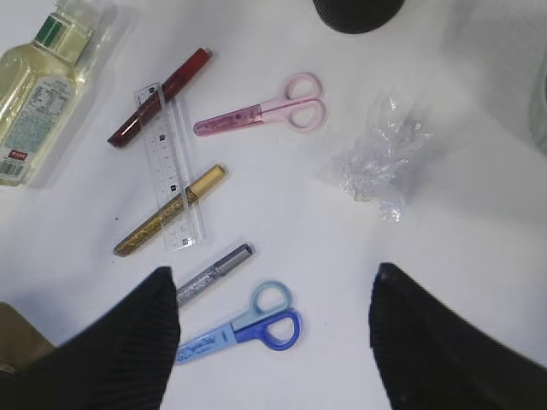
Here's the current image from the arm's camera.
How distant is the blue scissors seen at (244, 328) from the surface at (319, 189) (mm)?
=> 130 millimeters
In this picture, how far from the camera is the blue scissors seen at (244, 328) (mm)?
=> 344 millimeters
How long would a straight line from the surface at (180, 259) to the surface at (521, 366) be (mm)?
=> 338 millimeters
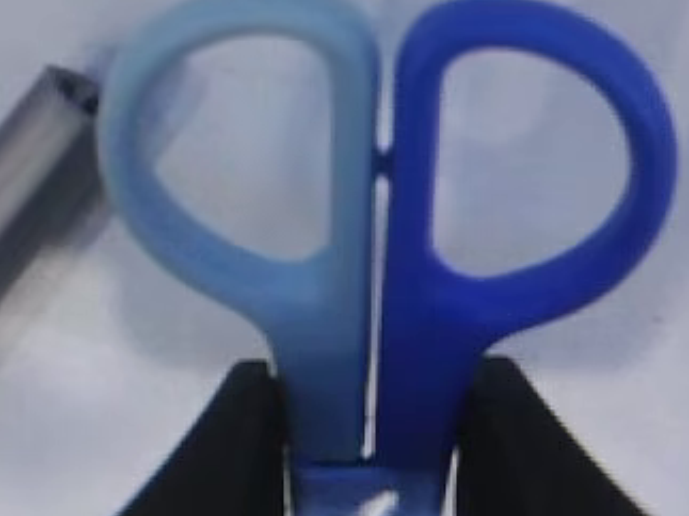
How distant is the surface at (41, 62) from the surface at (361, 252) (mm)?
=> 51 millimeters
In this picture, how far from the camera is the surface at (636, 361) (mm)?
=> 140 millimeters
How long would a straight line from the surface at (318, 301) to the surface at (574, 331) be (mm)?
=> 44 millimeters
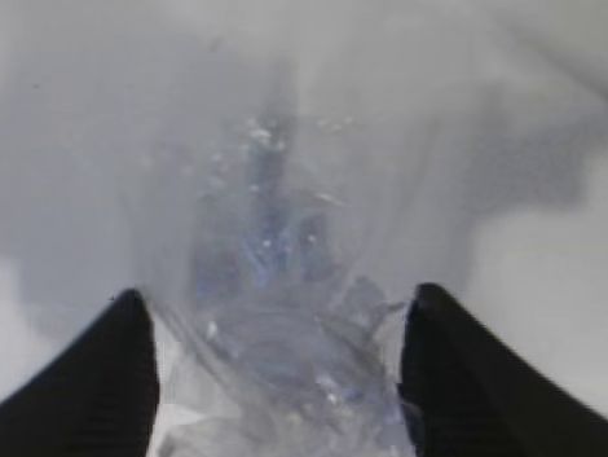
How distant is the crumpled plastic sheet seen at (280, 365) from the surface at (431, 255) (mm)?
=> 42 millimeters
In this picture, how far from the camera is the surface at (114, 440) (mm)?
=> 95 millimeters
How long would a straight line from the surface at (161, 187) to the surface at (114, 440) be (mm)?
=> 56 millimeters
